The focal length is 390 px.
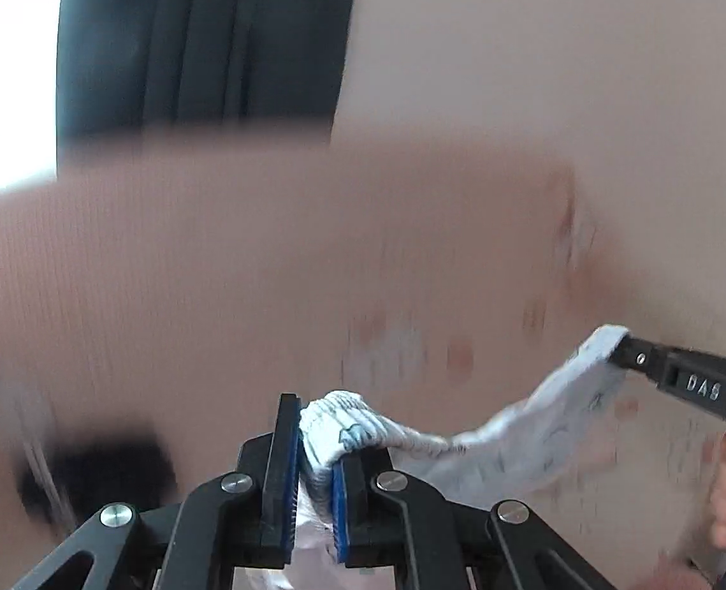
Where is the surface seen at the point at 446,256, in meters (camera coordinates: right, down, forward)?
(0.141, -0.064, 0.649)

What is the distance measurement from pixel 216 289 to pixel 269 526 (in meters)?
0.45

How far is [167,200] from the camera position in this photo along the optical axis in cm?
42.4

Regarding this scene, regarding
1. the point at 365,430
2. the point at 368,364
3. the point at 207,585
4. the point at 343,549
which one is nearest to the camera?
the point at 207,585

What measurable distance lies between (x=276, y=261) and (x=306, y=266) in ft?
0.15

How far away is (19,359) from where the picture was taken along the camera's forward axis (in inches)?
14.07

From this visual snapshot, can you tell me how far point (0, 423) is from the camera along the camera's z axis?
13.11 inches

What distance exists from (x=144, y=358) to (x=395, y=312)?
1.250 feet

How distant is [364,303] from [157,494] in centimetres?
40.8

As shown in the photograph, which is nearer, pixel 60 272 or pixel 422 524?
pixel 422 524

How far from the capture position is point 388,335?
0.62 m

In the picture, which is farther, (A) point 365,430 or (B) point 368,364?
(B) point 368,364

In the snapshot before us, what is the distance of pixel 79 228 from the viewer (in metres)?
0.38

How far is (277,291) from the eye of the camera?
0.52 metres

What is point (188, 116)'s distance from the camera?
50.5 cm

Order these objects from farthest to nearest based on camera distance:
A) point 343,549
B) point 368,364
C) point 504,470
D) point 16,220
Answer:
point 368,364 → point 16,220 → point 504,470 → point 343,549

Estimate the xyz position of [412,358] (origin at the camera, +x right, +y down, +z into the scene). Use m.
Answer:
(0.085, 0.107, 0.655)

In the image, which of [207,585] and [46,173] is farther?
[46,173]

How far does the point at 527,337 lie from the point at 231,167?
0.67m

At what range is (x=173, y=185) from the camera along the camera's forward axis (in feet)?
1.39

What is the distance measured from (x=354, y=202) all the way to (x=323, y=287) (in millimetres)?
129

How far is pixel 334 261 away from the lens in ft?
1.82

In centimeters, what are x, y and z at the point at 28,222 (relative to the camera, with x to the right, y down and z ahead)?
(-39.6, -9.4, 33.7)
